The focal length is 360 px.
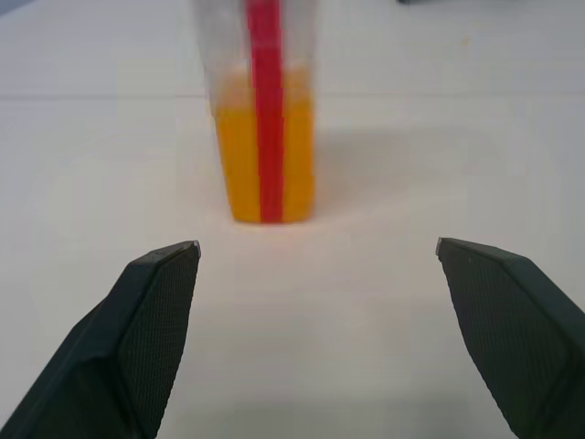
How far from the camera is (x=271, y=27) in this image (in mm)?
115

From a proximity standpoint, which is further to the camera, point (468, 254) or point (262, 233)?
point (262, 233)

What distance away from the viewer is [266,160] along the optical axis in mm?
147

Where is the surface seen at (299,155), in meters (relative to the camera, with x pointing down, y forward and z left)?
(-0.027, 0.149, -0.003)

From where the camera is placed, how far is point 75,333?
62 mm

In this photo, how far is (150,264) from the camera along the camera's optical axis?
7.5 cm

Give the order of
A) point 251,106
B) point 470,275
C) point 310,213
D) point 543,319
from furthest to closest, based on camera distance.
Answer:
point 310,213 → point 251,106 → point 470,275 → point 543,319

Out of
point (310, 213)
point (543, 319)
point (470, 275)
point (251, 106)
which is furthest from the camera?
point (310, 213)

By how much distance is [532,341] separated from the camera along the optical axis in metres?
0.065

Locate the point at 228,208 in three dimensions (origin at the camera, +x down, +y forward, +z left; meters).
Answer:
(-0.006, 0.185, 0.033)

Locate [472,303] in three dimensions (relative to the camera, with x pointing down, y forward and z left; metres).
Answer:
(0.020, 0.085, -0.043)

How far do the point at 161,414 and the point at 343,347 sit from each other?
0.205ft

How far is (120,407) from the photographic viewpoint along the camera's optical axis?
6.2 cm

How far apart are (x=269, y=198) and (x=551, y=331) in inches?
4.59

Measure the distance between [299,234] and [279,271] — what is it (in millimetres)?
25

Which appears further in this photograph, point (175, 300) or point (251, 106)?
point (251, 106)

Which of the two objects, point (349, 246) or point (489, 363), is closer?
point (489, 363)

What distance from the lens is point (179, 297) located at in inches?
3.35

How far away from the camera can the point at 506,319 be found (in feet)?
0.237

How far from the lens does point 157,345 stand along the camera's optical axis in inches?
2.81

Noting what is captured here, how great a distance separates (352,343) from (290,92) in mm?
90

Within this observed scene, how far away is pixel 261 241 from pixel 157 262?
0.093 metres
